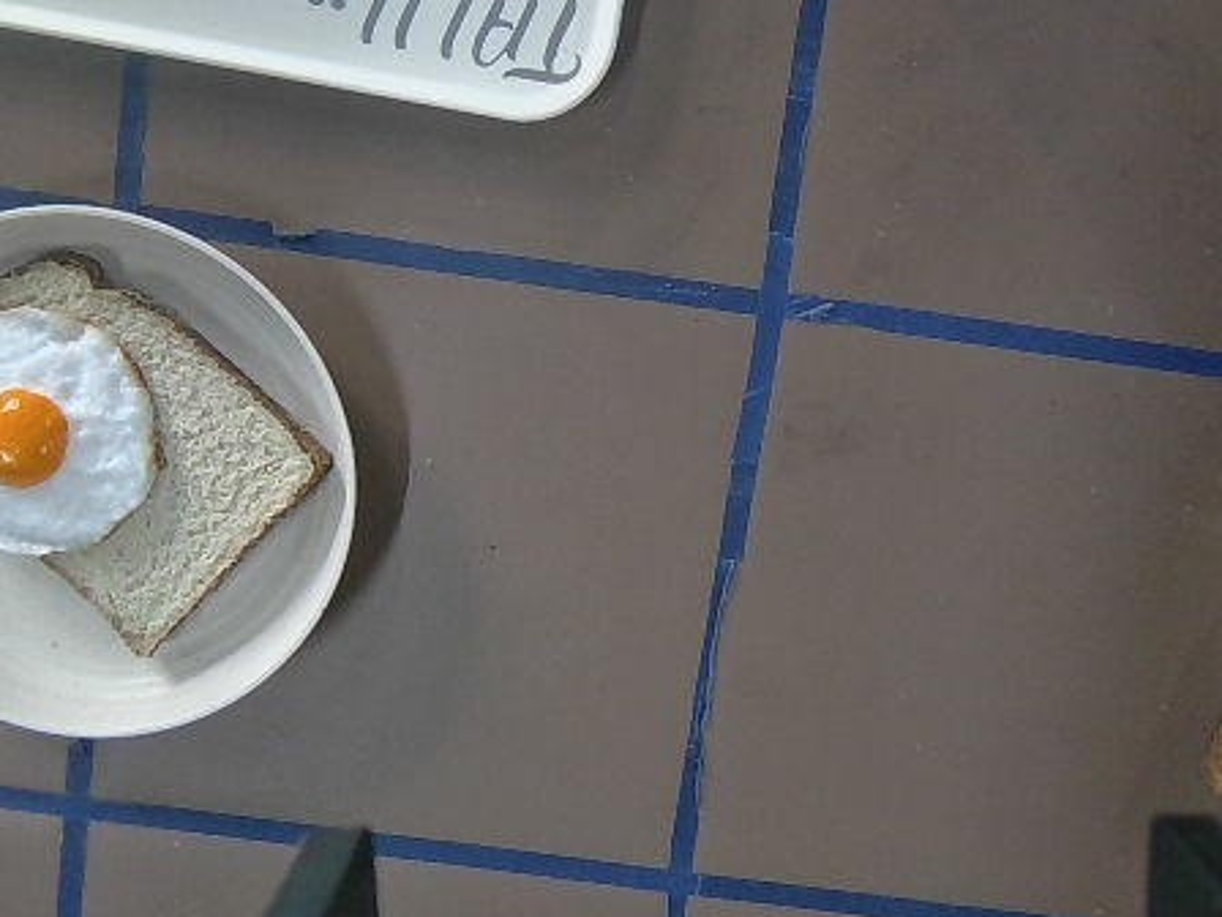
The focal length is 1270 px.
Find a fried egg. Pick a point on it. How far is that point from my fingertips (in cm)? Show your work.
Where the fingertips would meet: pixel (753, 850), depth ~ 16.0 cm
Fried egg: pixel (28, 440), depth ~ 45.1 cm
Ahead = object depth - fingertip depth = 45.1 - 16.0 = 29.1 cm
Right of the fingertips ~ -23.7 cm
Down from the fingertips ~ -4.1 cm
Straight-line distance = sqrt(ahead**2 + right**2 + down**2) = sqrt(29.1**2 + (-23.7)**2 + (-4.1)**2) = 37.8 cm
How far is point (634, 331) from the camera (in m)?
0.481
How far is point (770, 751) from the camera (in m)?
0.507
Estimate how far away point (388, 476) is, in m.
0.489
